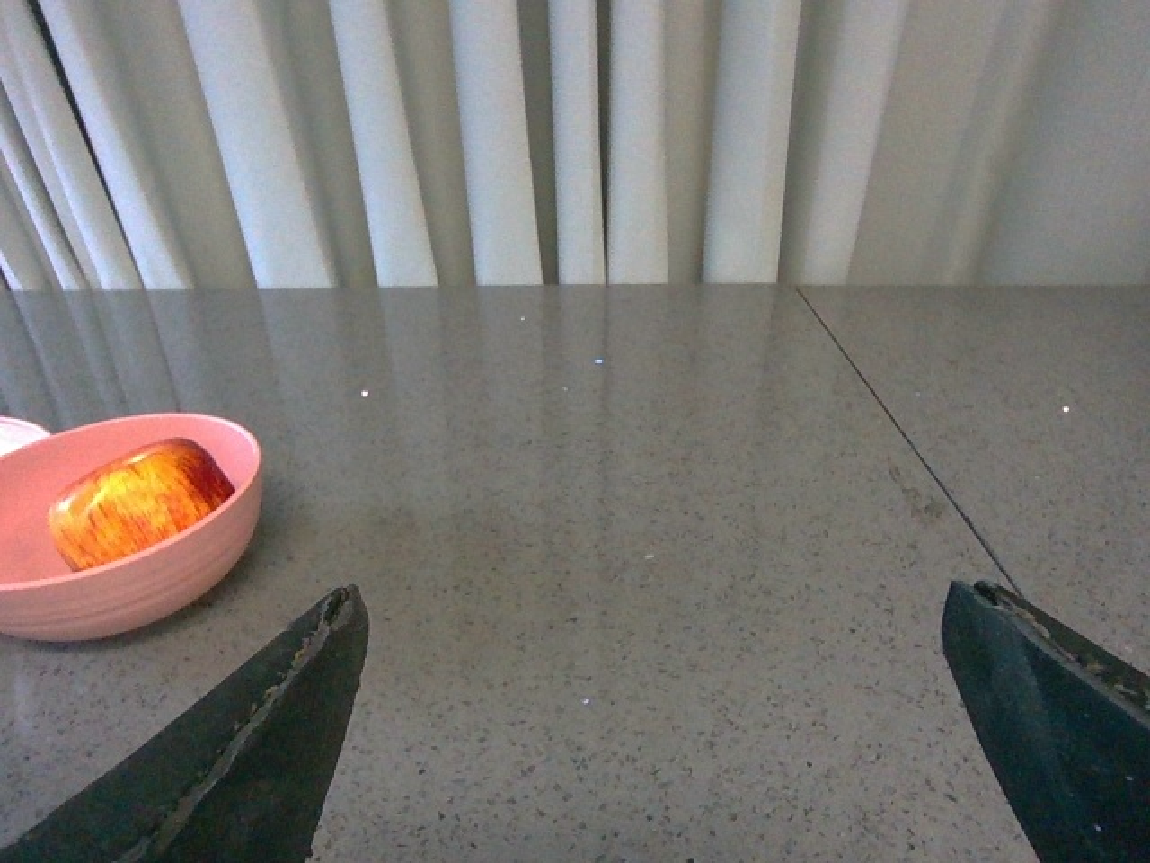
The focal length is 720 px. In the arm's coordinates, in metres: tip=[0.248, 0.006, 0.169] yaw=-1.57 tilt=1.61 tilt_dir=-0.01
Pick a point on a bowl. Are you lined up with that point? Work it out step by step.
Bowl: at (49, 603)
Spot straight below the gripper: below the picture
Gap right in the picture ≈ -0.196 m
Gap up in the picture ≈ 0.116 m
Picture right, in the arm's axes = (cos(yaw), sin(yaw)) = (cos(-1.57), sin(-1.57)) = (0.001, -1.000)
Picture up, in the arm's axes = (-sin(yaw), cos(yaw)) = (1.000, 0.001)
Move = gap right × picture right + gap up × picture up = -0.196 × (0.001, -1.000) + 0.116 × (1.000, 0.001) = (0.116, 0.196) m
Goal = tip + move = (0.248, 0.006) + (0.116, 0.196) = (0.364, 0.202) m
Distance to move = √(0.116² + 0.196²) = 0.228 m
Lined up (within 0.02 m)? 0.228 ≥ 0.02, so no
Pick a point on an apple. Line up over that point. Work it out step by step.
Apple: at (157, 489)
Spot straight below the gripper: below the picture
Gap right in the picture ≈ -0.187 m
Gap up in the picture ≈ 0.177 m
Picture right, in the arm's axes = (cos(yaw), sin(yaw)) = (cos(-1.57), sin(-1.57)) = (0.001, -1.000)
Picture up, in the arm's axes = (-sin(yaw), cos(yaw)) = (1.000, 0.001)
Move = gap right × picture right + gap up × picture up = -0.187 × (0.001, -1.000) + 0.177 × (1.000, 0.001) = (0.177, 0.187) m
Goal = tip + move = (0.248, 0.006) + (0.177, 0.187) = (0.425, 0.193) m
Distance to move = √(0.177² + 0.187²) = 0.257 m
Lined up to begin with (within 0.02 m)? 0.257 ≥ 0.02, so no
